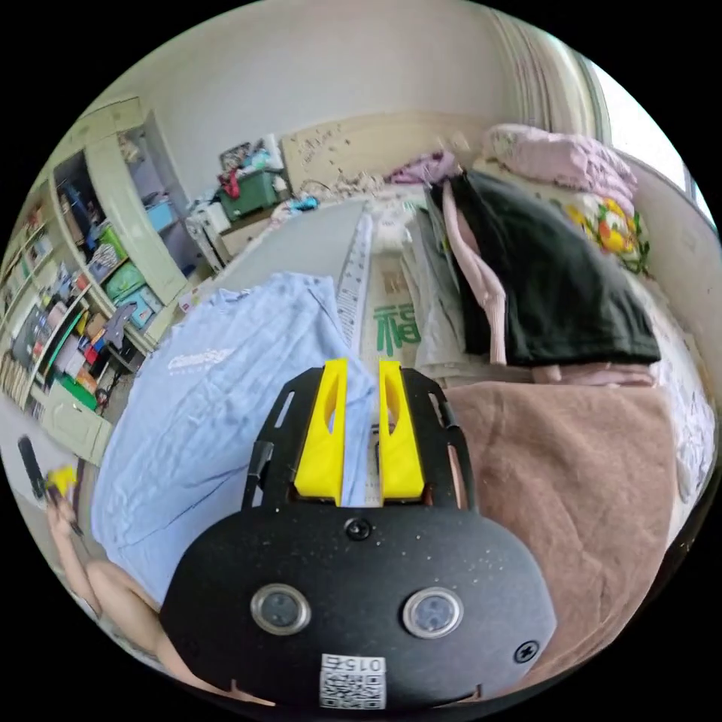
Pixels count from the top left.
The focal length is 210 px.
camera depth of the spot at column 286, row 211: 1246 millimetres.
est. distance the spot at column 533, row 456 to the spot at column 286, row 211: 1762 millimetres.
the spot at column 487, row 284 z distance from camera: 219 millimetres.
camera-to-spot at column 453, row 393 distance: 201 millimetres.
